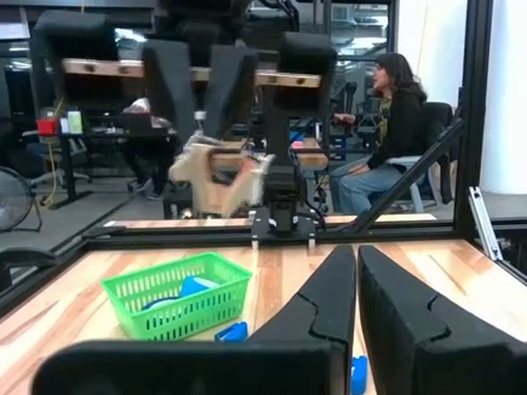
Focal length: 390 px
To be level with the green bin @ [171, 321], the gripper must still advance 26.4 cm.
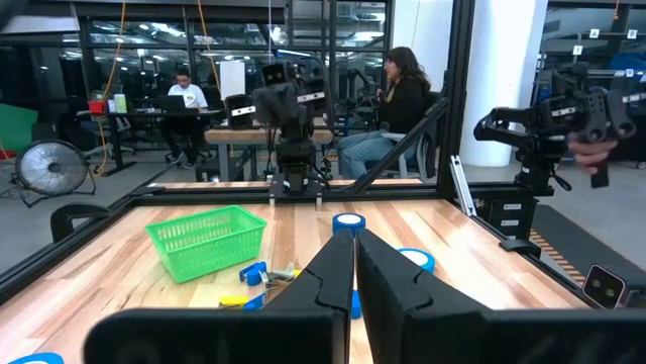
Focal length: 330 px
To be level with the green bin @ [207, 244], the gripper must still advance 29.4 cm.
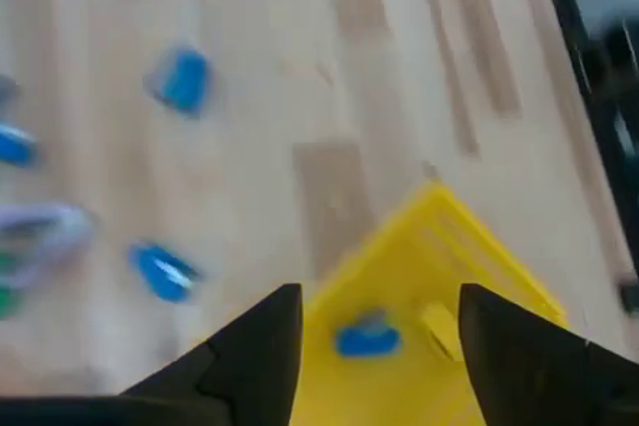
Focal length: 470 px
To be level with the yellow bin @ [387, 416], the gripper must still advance 13.5 cm.
